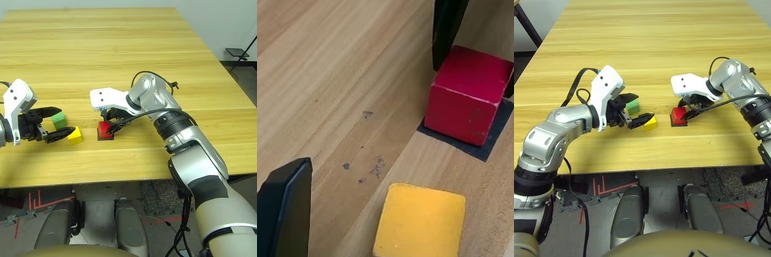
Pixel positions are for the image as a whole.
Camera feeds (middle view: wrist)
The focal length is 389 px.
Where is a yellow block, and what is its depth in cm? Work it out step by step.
Position in the image: (420, 235)
Opposite edges: (377, 228), (460, 244)
Size in the image = √((460 − 377)² + (244 − 228)²) = 85 px
Physical size ≈ 3.9 cm
Depth = focal length × physical size ÷ size in the image = 389 × 3.9 ÷ 85 = 17.8 cm
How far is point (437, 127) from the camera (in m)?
0.250
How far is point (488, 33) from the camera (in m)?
0.305
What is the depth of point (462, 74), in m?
0.228
